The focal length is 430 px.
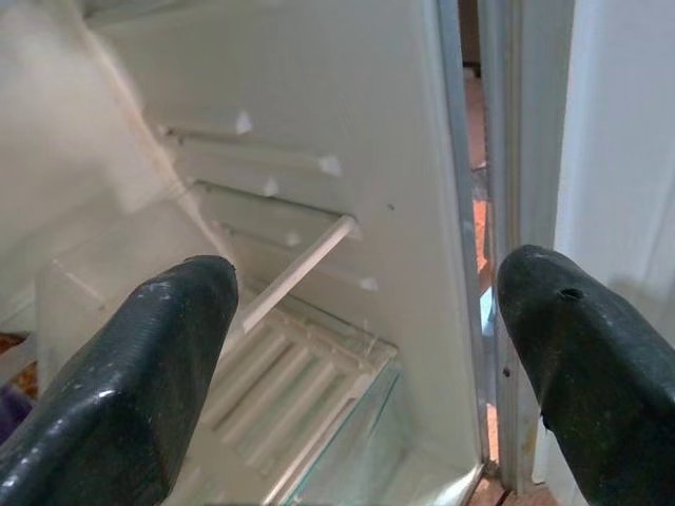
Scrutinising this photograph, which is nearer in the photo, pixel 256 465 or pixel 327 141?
pixel 327 141

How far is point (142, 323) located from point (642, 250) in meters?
0.213

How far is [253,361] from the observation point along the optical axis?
0.463 m

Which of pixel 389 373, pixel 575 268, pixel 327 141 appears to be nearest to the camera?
pixel 575 268

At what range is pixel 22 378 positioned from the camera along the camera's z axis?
0.911ft

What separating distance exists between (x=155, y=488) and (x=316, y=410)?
1.182 feet

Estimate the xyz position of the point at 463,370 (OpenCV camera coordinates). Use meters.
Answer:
(0.116, 0.112, 0.407)

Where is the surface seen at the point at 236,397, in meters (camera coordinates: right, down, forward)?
(-0.104, 0.147, 0.433)

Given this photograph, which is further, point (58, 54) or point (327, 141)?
point (58, 54)

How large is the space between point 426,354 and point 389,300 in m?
0.073

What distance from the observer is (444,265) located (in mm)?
319

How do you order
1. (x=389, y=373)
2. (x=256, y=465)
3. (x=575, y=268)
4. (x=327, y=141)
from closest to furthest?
(x=575, y=268)
(x=327, y=141)
(x=256, y=465)
(x=389, y=373)

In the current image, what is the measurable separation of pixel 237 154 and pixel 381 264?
159mm

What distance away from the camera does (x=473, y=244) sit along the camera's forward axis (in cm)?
29.5

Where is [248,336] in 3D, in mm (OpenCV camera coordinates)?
(-105, 96, 490)

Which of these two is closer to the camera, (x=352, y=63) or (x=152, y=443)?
(x=152, y=443)

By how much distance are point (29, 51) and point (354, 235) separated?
12.61 inches

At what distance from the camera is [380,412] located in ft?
1.579

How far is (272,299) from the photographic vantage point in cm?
30.7

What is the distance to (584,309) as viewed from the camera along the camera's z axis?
70 millimetres

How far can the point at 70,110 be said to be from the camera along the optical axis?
0.401m

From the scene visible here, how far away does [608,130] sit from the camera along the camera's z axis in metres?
0.180

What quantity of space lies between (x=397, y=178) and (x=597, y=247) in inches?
4.90
